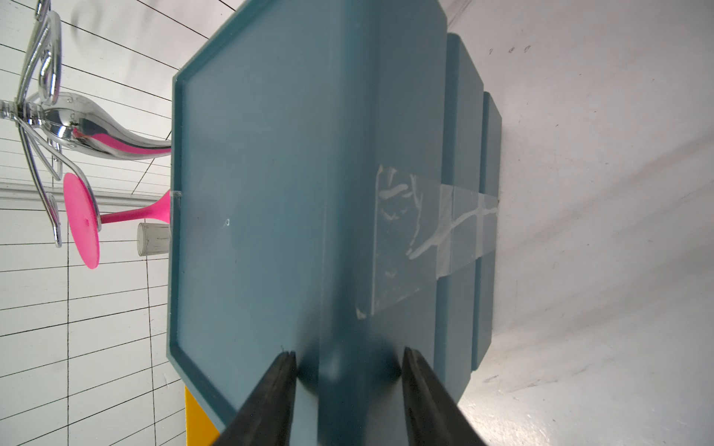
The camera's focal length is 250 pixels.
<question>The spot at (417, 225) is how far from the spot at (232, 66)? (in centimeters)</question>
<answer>13.1</answer>
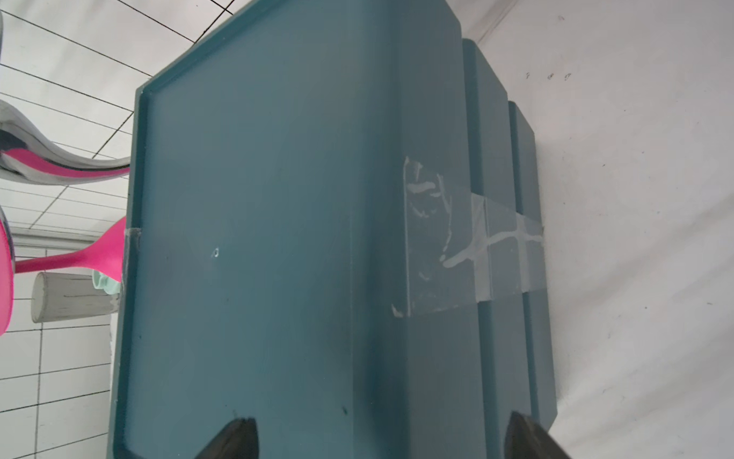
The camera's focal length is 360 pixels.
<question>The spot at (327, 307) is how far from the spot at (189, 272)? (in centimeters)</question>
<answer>9.2</answer>
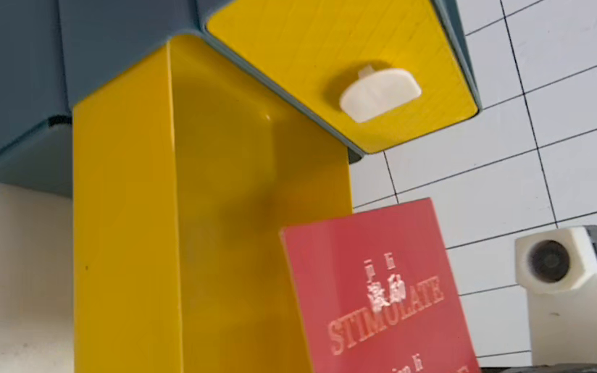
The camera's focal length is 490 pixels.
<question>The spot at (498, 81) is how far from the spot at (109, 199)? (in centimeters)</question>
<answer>53.9</answer>
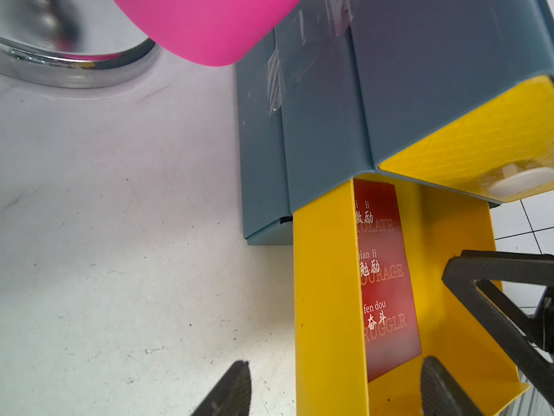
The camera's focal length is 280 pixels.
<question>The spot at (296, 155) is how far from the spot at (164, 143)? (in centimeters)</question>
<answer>11.7</answer>
